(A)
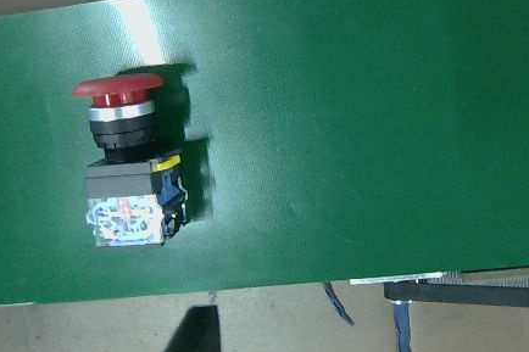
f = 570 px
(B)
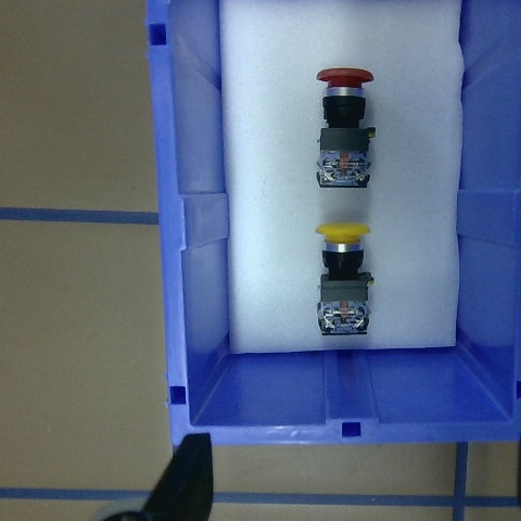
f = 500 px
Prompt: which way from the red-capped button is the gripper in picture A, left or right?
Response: Right

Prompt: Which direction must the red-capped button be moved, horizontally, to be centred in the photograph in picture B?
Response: Left

